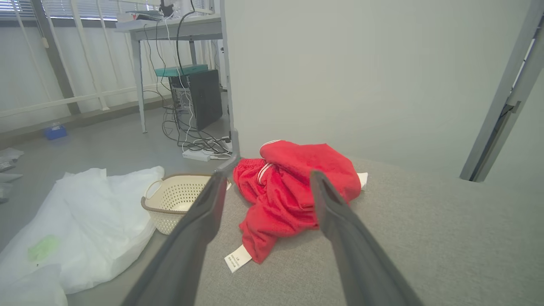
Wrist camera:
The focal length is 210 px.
What depth does the camera see the spot at pixel (256, 291) at (mm)? Roughly is fine.

Approx. 238 mm.

What depth does the camera see the spot at pixel (236, 188) at (mm)? Roughly is fine.

Approx. 417 mm.

What depth does the camera see the spot at pixel (202, 133) at (mm)? Roughly is fine.

Approx. 1768 mm.

What depth does the camera see the spot at pixel (390, 111) at (mm)? Roughly is fine.

Approx. 689 mm.

What depth does the camera see the spot at pixel (58, 75) at (mm)? Roughly is fine.

Approx. 1734 mm.

What depth does the camera see the spot at pixel (94, 217) at (mm)? Roughly is fine.

Approx. 759 mm.

